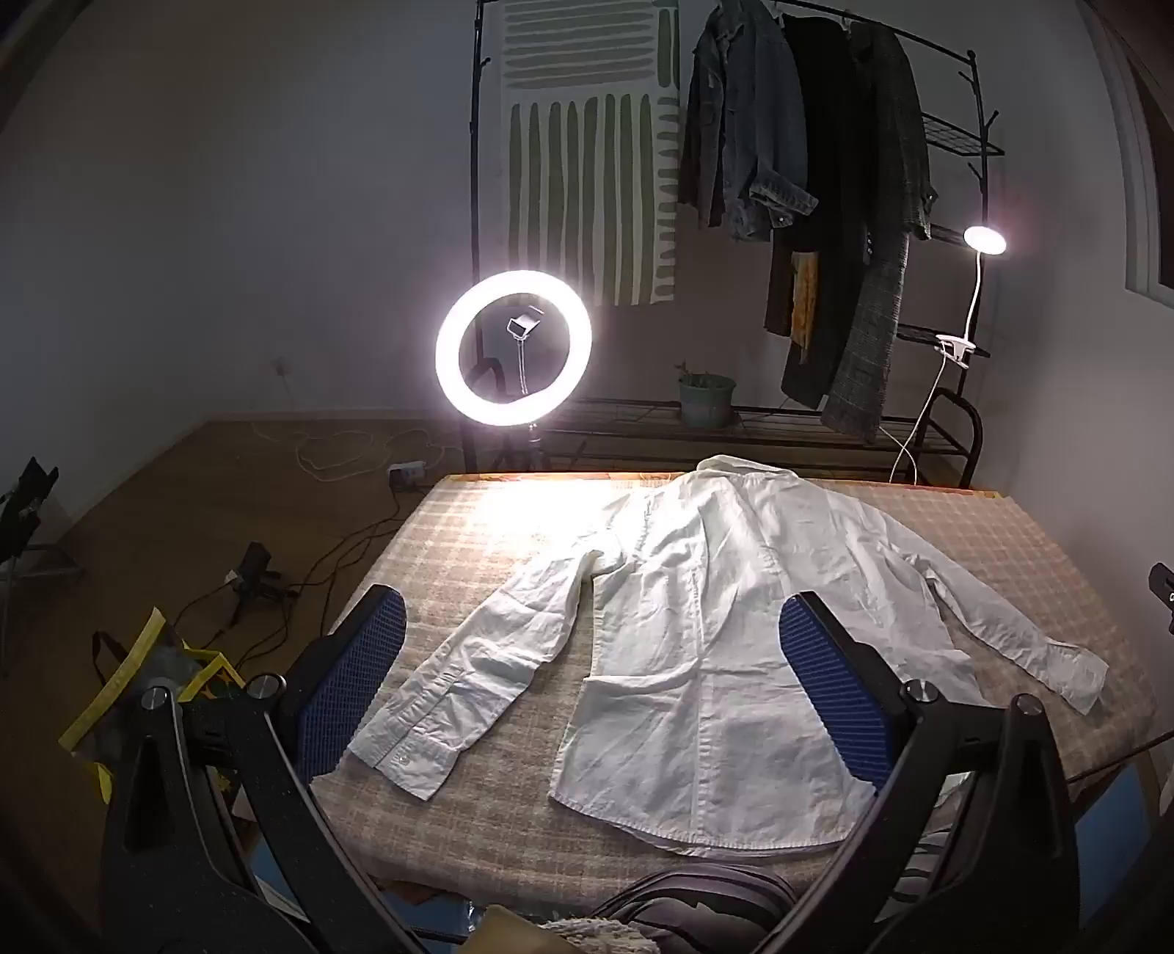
The true width of the potted plant is 14.5 centimeters.
Comparing how far the white long-sleeved shirt and the potted plant are from the camera, the nearer is the white long-sleeved shirt.
